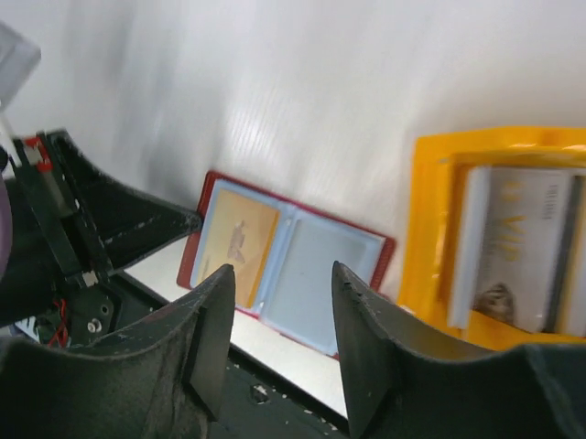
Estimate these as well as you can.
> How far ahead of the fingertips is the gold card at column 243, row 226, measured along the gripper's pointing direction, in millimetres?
102 millimeters.
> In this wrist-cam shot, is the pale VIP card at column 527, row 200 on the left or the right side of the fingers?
Right.
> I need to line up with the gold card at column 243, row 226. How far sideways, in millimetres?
Left 36 millimeters.
